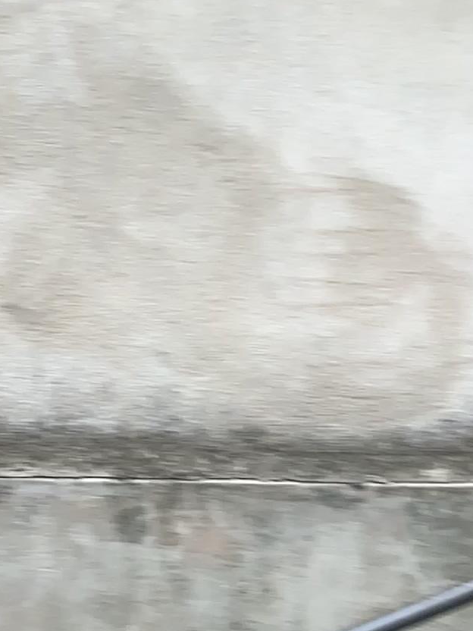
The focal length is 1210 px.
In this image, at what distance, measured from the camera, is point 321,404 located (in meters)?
1.72

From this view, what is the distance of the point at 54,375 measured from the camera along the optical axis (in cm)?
157

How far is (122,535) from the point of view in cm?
156

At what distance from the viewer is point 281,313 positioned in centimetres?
172

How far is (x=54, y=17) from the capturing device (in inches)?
63.5

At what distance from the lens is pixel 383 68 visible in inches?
71.5

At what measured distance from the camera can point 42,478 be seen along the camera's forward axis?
4.99ft

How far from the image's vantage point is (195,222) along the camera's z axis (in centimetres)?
168

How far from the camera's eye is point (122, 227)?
1.63 meters
